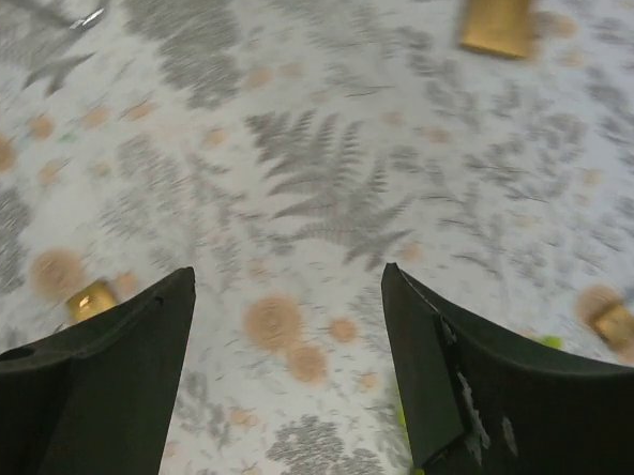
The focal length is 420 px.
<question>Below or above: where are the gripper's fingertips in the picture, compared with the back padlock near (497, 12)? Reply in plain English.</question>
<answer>The gripper's fingertips appear below the back padlock near (497, 12) in the picture.</answer>
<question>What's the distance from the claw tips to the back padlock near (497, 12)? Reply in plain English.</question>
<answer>Straight-line range from the fingertips to the back padlock near (497, 12): 299 millimeters.</answer>
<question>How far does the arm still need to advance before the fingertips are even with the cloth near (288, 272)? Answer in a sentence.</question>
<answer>In the gripper's forward direction, the gap from the tips to the cloth near (288, 272) measures 102 millimeters.</answer>
